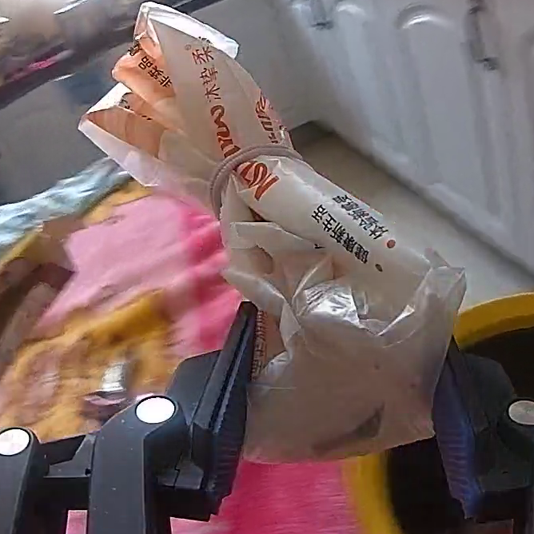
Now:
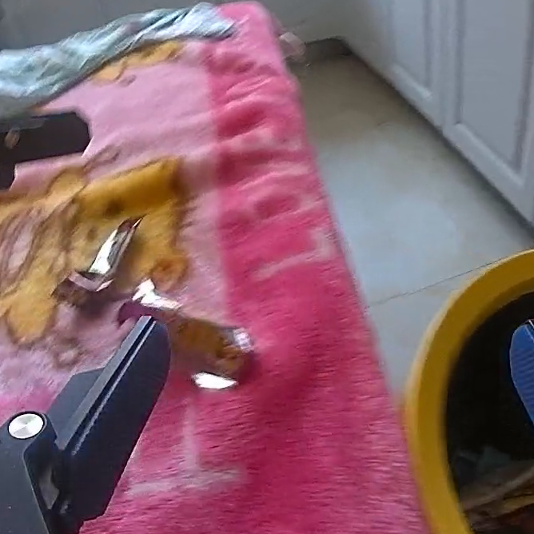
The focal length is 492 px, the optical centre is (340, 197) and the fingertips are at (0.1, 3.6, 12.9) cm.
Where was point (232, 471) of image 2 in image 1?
[220, 523]
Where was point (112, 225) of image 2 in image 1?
[116, 352]
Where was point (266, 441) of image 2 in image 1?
[242, 499]
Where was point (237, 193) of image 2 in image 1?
[209, 312]
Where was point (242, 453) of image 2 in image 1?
[226, 509]
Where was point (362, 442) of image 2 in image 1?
[310, 491]
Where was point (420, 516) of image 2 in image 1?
out of view
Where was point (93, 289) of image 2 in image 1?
[110, 404]
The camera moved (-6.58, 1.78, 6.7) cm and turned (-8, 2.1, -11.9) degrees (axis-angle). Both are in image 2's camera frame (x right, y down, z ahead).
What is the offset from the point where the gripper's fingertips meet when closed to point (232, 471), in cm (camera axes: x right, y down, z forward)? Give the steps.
In image 1: (220, 523)
Lens distortion: too large to triangulate
Estimated depth ≈ 18.1 cm
Right of the camera ≈ -4.6 cm
Down from the camera ≈ 11.6 cm
Offset = (right, down, depth) - fingertips = (-4.6, 11.6, 18.1) - (0.1, 3.6, 12.9) = (-4.7, 8.0, 5.2) cm
Between the fingers? no
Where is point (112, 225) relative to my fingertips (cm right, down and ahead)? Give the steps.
In image 1: (116, 352)
Lens distortion: too large to triangulate
Estimated depth ≈ 32.2 cm
Right of the camera ≈ -16.2 cm
Down from the camera ≈ 1.9 cm
Offset = (right, down, depth) - fingertips = (-16.2, 1.9, 32.2) - (0.1, 3.6, 12.9) = (-16.3, -1.7, 19.3) cm
Between the fingers? no
